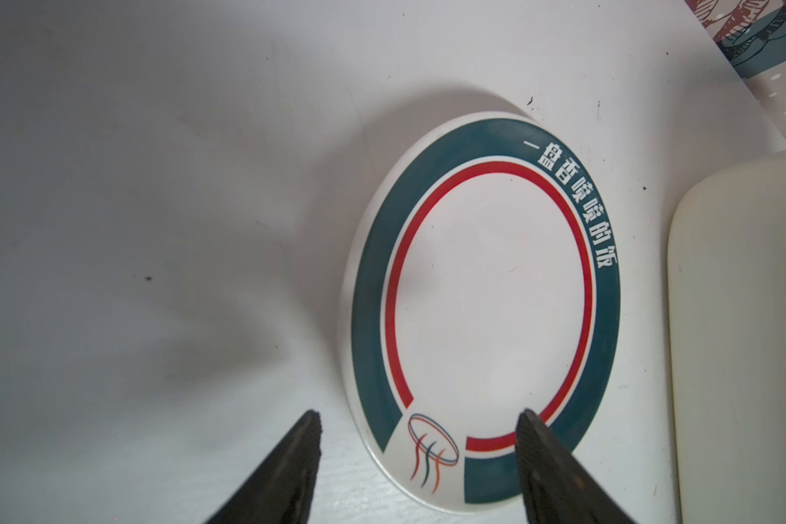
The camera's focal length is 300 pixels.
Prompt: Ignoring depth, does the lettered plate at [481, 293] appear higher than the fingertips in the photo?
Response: yes

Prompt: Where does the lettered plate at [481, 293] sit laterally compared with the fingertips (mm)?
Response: 36 to the right

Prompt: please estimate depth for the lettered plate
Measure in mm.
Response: 157

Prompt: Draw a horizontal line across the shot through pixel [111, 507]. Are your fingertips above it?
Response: yes

